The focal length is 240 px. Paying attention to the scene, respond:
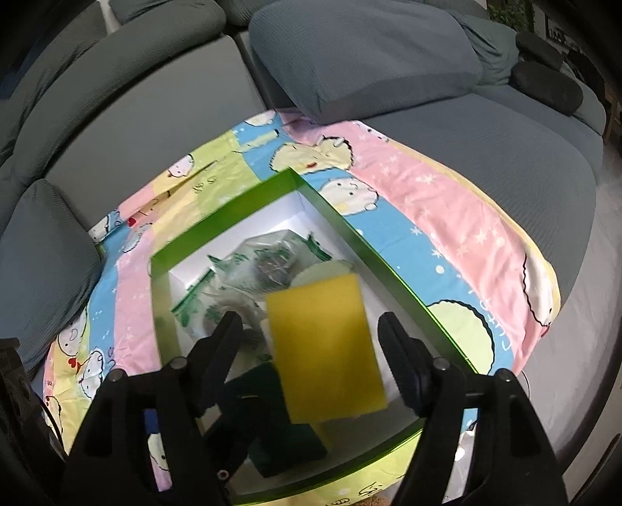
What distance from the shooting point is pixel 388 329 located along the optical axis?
0.09m

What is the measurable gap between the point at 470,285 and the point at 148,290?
0.46m

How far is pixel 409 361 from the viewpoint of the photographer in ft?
0.23

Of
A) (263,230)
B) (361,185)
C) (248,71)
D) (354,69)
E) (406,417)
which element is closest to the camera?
(406,417)

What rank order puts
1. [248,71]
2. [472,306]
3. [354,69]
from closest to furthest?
[472,306], [354,69], [248,71]

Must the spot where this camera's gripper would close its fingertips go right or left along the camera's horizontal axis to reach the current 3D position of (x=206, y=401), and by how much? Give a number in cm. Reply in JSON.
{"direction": "left", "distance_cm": 3.3}

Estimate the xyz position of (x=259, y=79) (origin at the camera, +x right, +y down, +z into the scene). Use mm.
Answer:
(-139, -452, 488)

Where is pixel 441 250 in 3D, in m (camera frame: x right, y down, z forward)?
(0.154, -0.006, 0.259)

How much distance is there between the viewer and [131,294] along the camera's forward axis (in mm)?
329

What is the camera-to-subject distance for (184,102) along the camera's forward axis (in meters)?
0.43

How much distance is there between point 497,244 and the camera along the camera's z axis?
22.9 centimetres

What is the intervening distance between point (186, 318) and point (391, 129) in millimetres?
472

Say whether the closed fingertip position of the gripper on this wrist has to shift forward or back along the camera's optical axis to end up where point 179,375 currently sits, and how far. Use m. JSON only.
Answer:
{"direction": "back", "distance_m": 0.068}

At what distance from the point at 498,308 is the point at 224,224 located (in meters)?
0.33

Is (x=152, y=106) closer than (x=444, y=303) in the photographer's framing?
No

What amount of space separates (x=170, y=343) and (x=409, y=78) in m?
0.65

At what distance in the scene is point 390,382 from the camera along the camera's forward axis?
17.7 centimetres

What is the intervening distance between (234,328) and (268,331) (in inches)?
2.66

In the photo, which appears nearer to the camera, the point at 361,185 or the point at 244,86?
the point at 361,185

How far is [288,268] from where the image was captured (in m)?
0.20

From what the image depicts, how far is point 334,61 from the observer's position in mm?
355

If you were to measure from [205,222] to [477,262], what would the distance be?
0.32m

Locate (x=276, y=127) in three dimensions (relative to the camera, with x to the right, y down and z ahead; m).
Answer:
(-0.092, -0.319, 0.537)

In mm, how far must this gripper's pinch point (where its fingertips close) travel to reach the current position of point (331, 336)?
16

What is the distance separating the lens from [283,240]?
0.21 metres

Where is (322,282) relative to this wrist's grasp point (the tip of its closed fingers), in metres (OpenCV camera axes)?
(0.004, -0.019, 0.022)

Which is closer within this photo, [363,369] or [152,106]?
[363,369]
